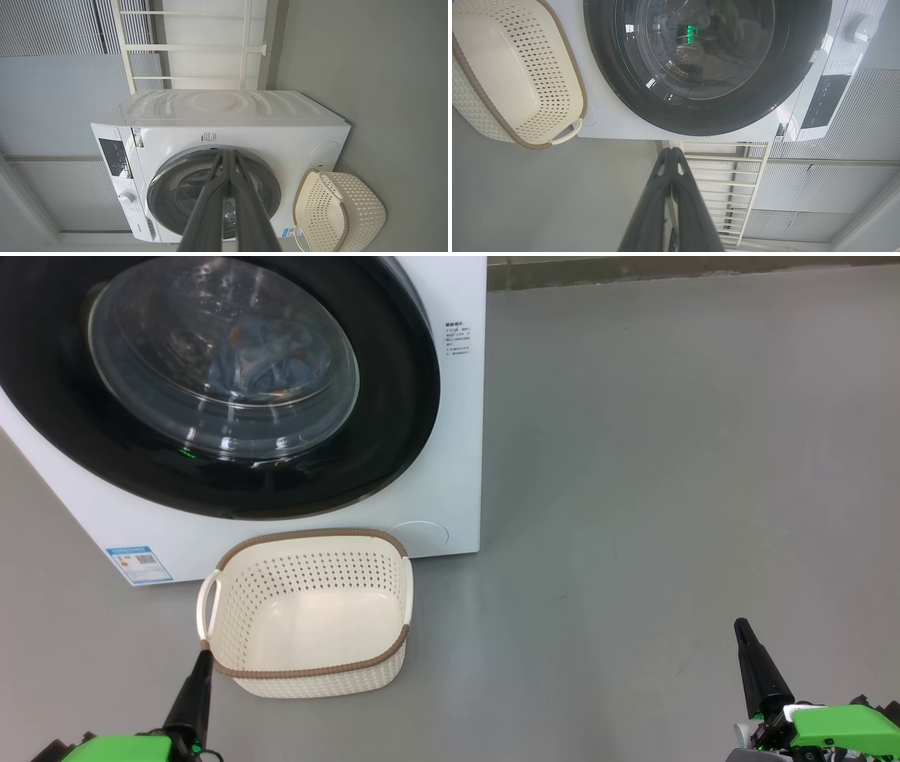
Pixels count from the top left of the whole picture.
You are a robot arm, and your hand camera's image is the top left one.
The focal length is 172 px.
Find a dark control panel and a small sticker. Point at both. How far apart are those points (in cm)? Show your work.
Dark control panel: at (115, 157), depth ≈ 53.3 cm
Small sticker: at (137, 138), depth ≈ 49.1 cm
Difference in the image plane ≈ 11.3 cm
Depth difference = 53.3 − 49.1 = 4.2 cm
Straight-line distance = √(difference in the image plane² + depth difference²) = √(11.3² + 4.2²) = 12.1 cm
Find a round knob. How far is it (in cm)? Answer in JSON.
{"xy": [126, 198], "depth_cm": 59.3}
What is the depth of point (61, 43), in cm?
117.9
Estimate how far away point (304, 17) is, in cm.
83.3
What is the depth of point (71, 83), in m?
1.296
